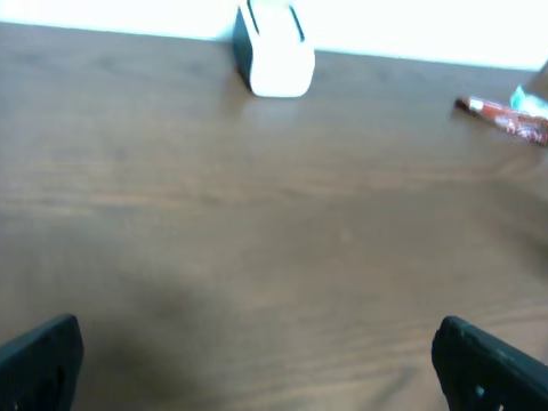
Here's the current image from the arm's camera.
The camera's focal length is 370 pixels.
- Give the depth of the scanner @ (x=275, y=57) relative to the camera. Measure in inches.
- Somewhere near 18 inches.
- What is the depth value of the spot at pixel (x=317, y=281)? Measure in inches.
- The spot at pixel (x=317, y=281) sits about 12 inches away.
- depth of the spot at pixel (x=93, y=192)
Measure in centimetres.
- It's about 31 centimetres away.
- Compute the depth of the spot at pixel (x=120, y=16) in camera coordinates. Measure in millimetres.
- Around 507 millimetres.
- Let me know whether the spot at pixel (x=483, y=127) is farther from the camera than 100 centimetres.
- No
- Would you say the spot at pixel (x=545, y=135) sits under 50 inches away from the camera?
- Yes
